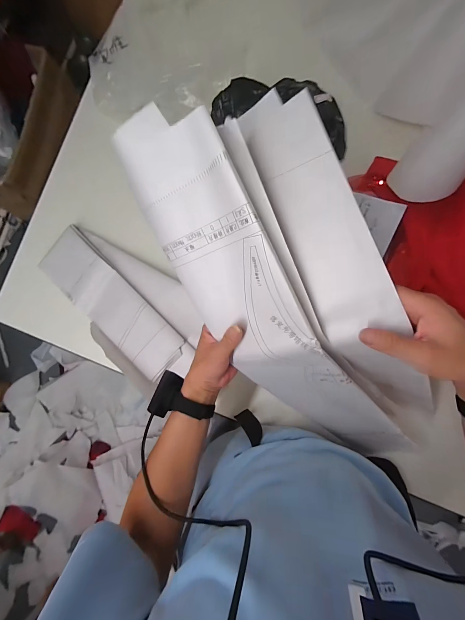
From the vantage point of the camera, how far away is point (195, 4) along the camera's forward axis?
71.5 centimetres

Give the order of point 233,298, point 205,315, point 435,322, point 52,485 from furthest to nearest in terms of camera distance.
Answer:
point 52,485, point 205,315, point 233,298, point 435,322

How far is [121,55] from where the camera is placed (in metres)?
0.69

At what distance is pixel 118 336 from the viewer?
607 millimetres

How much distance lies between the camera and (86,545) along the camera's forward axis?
27.0cm

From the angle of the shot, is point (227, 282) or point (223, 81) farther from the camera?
point (223, 81)

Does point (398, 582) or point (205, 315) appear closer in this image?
point (398, 582)

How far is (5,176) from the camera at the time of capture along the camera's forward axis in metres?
1.10

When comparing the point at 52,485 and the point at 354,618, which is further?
the point at 52,485

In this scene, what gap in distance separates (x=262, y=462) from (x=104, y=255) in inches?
21.58

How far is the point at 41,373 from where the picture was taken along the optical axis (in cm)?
154.5

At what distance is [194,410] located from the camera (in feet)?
1.29

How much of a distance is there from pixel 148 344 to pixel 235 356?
0.914 ft

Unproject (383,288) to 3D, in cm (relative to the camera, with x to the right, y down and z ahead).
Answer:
(16.0, -2.2, 29.5)

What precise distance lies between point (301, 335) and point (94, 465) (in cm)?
157.7

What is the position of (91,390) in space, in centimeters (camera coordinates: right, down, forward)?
(-83.2, 48.1, 157.8)

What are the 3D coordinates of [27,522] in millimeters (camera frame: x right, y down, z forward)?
(-1188, 1231, 1516)

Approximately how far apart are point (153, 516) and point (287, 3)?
42.16 inches

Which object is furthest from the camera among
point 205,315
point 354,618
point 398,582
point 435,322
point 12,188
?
point 12,188

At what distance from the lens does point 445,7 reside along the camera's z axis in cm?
52.1

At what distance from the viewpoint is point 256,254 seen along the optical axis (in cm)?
29.7

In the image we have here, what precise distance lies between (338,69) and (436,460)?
855 millimetres

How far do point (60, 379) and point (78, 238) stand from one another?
1286mm
